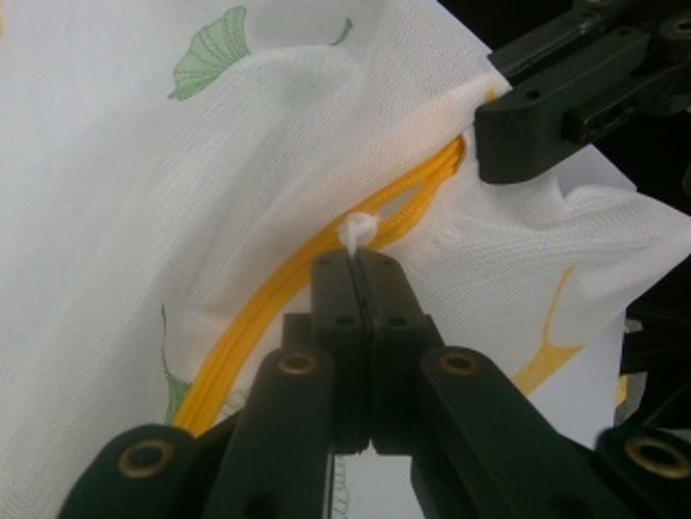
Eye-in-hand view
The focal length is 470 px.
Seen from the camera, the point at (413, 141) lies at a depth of 96 mm.
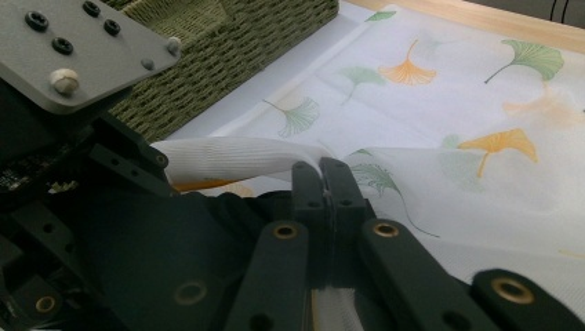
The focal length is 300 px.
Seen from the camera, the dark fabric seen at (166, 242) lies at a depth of 94 mm.
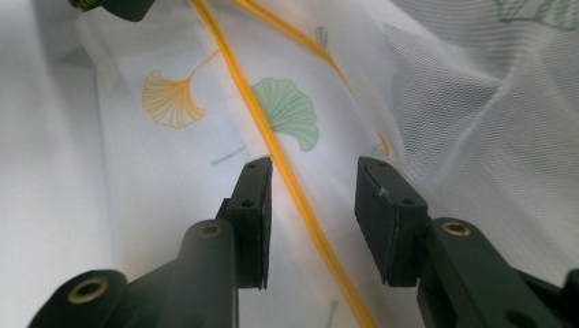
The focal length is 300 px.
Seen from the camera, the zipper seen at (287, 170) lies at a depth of 142 mm.
